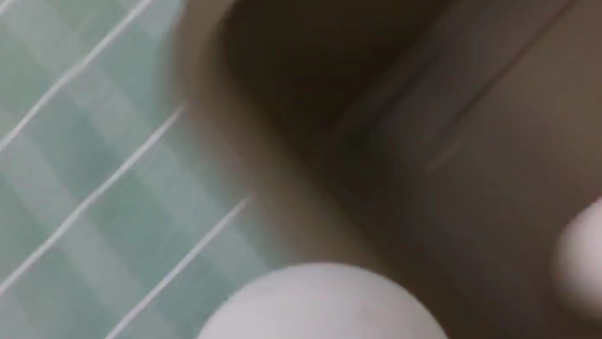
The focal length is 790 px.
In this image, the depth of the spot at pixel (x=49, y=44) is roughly 34 centimeters.
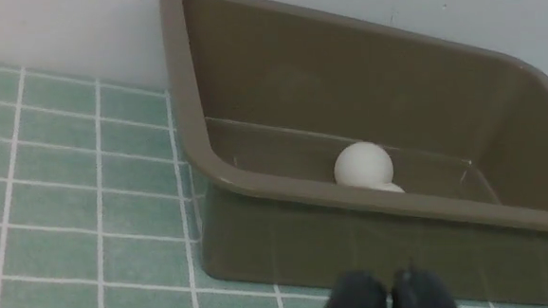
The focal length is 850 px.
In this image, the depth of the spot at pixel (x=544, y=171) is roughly 60 centimeters.
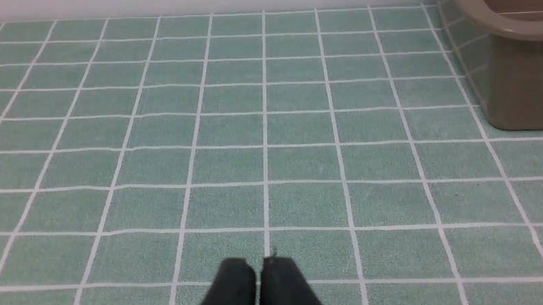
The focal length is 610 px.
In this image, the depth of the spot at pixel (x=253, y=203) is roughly 36 centimeters.
